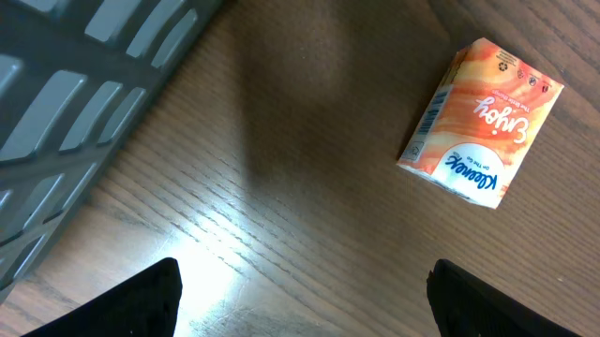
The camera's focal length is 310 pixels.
distance from camera to the point at (127,320)? (in millimeters) Say it as you would aloud.
seventy-two millimetres

distance from camera to the point at (214,34)? (in millimeters) Say it as you would aloud.
one hundred sixty-nine millimetres

distance from camera to the point at (140,183)? (in millimeters) Say it as you would aloud.
one hundred seventy-four millimetres

distance from camera to the point at (283,309)? (in millimeters) Say it as you would aloud.
one hundred eighty-seven millimetres

